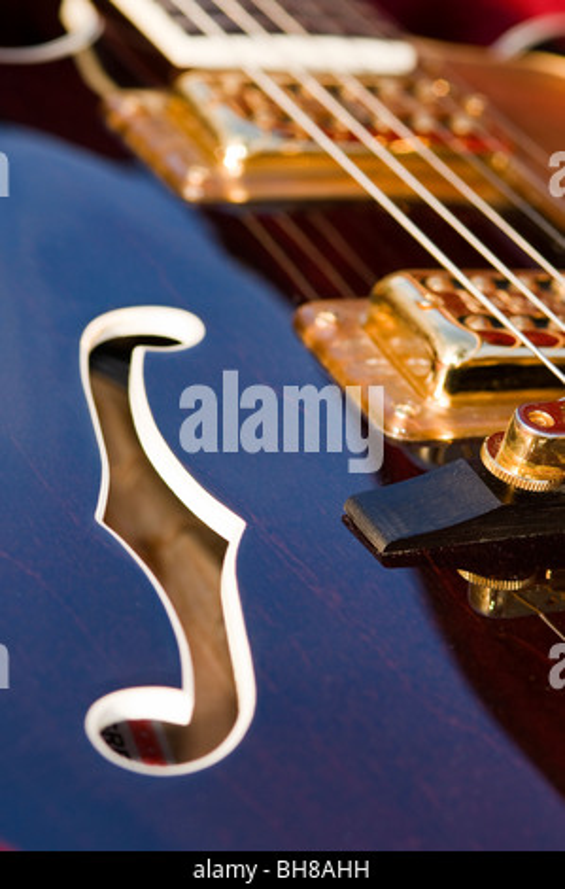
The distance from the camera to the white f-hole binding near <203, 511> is 39.4 centimeters.
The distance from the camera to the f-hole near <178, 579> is 38.0 centimeters.
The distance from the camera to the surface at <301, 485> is 39.9 centimeters.
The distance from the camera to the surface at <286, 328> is 45.2 centimeters.
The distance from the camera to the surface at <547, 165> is 55.6 centimeters.
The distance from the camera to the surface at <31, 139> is 52.8 centimeters.
